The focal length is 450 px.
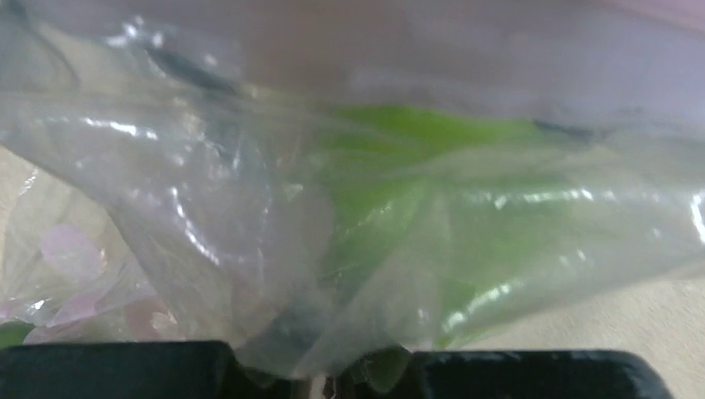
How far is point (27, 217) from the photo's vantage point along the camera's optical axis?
177 millimetres

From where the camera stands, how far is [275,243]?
0.605ft

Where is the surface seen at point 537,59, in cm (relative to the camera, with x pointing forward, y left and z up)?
(20.0, -8.1, 6.2)

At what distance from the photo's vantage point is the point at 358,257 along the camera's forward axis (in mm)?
189

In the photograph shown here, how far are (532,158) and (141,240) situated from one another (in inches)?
6.75

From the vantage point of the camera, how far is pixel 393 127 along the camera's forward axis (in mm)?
197

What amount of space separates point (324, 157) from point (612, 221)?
0.417ft

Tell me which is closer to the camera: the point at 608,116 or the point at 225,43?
the point at 225,43

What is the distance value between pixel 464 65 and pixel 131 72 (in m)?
0.142

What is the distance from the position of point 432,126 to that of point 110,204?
0.141 m

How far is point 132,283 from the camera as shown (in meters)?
0.184

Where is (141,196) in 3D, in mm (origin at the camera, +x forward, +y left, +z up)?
(180, 87, 1)

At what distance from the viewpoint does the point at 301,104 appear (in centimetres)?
19.2

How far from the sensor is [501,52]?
197mm

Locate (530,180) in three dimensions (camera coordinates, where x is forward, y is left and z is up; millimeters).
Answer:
(198, -77, 8)

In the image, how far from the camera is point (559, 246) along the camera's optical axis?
7.71 inches

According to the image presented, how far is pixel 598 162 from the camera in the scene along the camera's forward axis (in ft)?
0.659

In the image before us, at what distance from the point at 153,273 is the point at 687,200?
0.757 ft

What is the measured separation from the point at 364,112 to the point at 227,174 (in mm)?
64
